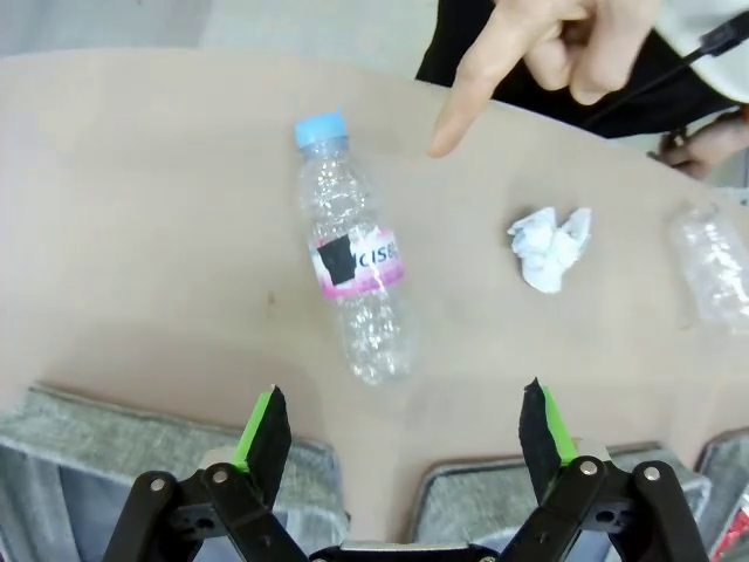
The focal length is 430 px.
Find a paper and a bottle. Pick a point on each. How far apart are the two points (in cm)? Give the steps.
Paper: pixel (547, 248), depth ~ 27.6 cm
Bottle: pixel (357, 264), depth ~ 24.2 cm
Gap in the image plane ~ 12.8 cm
Depth gap = 27.6 - 24.2 = 3.4 cm
Straight-line distance = sqrt(gap in the image plane**2 + depth gap**2) = sqrt(12.8**2 + 3.4**2) = 13.2 cm
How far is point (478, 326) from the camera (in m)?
0.314
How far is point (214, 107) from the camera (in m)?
0.267
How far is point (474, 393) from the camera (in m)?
0.320
